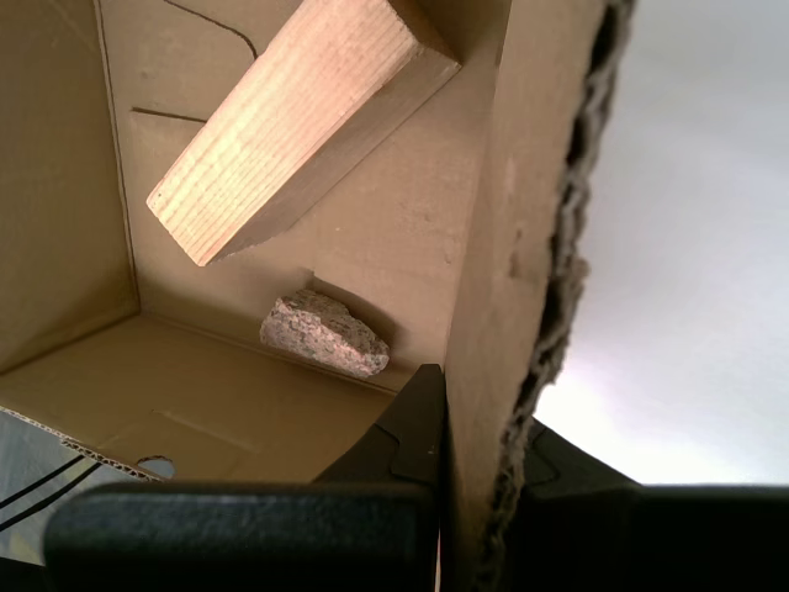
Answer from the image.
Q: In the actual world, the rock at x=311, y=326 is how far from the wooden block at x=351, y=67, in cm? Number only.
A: 12.4
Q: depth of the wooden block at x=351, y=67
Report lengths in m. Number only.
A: 0.149
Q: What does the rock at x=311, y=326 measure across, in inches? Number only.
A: 1.3
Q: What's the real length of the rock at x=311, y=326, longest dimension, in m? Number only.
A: 0.062
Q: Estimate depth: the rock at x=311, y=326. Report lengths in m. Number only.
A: 0.234
